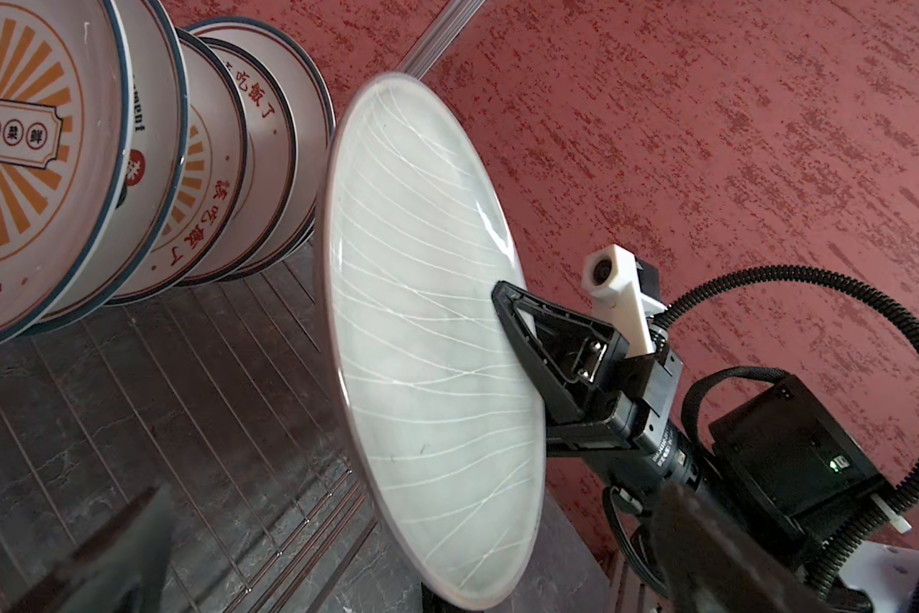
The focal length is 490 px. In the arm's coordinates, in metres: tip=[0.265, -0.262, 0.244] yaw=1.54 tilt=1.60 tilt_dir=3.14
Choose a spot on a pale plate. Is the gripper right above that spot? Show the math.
Pale plate: at (440, 400)
Going straight down, the gripper lands: below the picture
Gap right in the picture ≈ 0.054 m
Gap up in the picture ≈ 0.103 m
Picture right, in the arm's axes = (cos(yaw), sin(yaw)) = (cos(1.54), sin(1.54)) = (0.031, 1.000)
Picture up, in the arm's axes = (-sin(yaw), cos(yaw)) = (-1.000, 0.031)
Move = gap right × picture right + gap up × picture up = 0.054 × (0.031, 1.000) + 0.103 × (-1.000, 0.031) = (-0.101, 0.057) m
Goal = tip + move = (0.265, -0.262) + (-0.101, 0.057) = (0.164, -0.205) m
Distance to move = √((-0.101)² + 0.057²) = 0.116 m
Lined up (within 0.02 m)? 0.116 ≥ 0.02, so no
